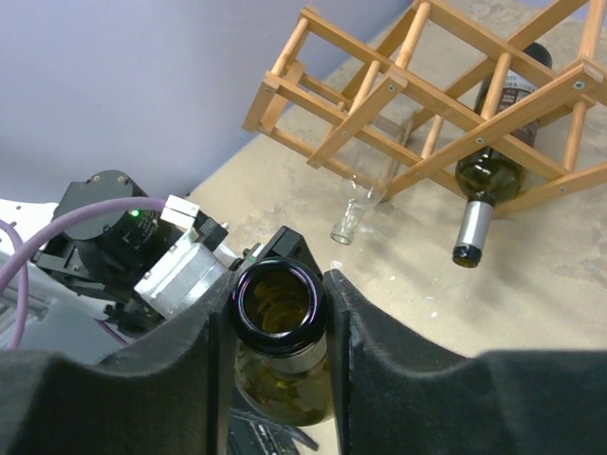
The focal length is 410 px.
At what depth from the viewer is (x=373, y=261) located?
0.572 metres

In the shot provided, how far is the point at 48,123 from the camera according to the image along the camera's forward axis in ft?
2.078

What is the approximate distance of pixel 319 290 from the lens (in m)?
0.126

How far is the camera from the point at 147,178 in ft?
2.565

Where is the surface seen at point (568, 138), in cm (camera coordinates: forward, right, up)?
(45.1, 28.3, 9.5)

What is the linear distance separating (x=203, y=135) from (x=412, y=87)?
496 millimetres

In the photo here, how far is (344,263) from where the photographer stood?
589mm

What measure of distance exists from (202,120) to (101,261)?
1.770 ft

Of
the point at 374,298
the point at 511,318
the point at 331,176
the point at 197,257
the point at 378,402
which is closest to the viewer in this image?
the point at 378,402

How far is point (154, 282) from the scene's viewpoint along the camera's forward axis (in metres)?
0.224

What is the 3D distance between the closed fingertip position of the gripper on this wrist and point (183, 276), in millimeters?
95

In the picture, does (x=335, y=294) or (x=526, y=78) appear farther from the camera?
(x=526, y=78)

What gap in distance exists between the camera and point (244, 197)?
73.7 centimetres

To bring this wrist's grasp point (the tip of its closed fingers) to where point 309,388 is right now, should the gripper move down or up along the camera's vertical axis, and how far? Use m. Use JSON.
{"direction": "down", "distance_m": 0.051}

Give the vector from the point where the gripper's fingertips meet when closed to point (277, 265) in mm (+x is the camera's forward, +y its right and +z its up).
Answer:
(-23, 0, 6)

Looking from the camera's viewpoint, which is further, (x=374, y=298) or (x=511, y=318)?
(x=374, y=298)

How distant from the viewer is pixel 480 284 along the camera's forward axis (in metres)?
0.500

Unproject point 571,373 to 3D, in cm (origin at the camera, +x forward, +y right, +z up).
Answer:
(3.4, 2.2, -1.2)

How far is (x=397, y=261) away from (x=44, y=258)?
411mm

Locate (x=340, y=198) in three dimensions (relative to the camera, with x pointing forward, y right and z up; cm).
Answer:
(64.9, 5.8, 4.5)

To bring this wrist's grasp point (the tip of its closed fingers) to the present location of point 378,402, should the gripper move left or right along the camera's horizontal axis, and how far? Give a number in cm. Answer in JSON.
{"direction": "right", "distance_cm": 2.0}

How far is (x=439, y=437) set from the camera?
1.89 inches

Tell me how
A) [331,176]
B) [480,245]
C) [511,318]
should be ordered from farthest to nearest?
1. [331,176]
2. [511,318]
3. [480,245]

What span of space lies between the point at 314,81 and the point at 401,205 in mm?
222

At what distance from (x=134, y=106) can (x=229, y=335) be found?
0.678 metres

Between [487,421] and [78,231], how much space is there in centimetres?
28.6
